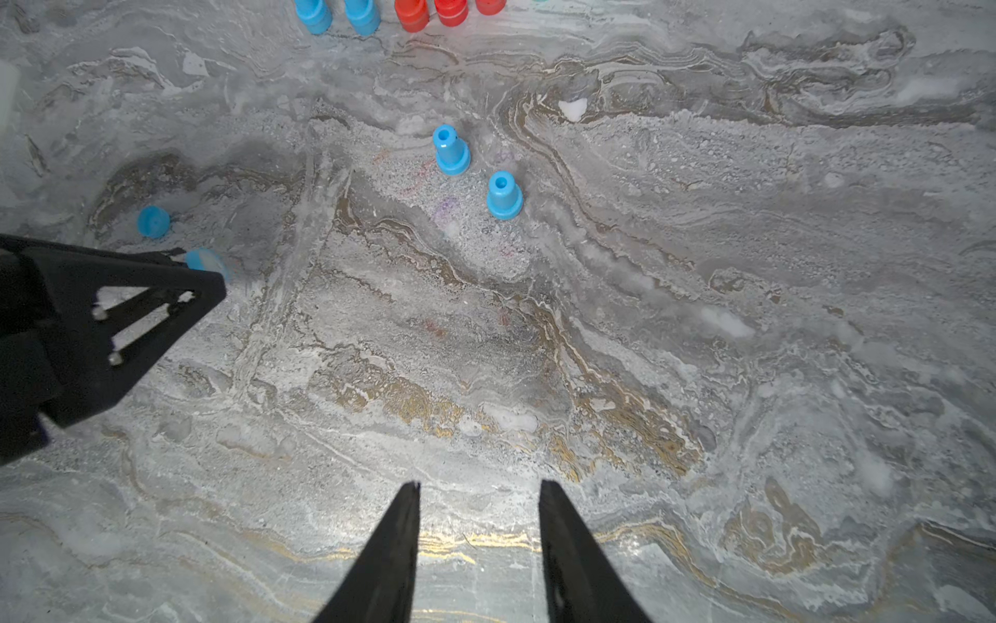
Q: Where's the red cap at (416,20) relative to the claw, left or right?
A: Left, that's it.
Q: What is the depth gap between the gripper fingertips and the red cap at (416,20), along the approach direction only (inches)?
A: Looks like 11.5 inches.
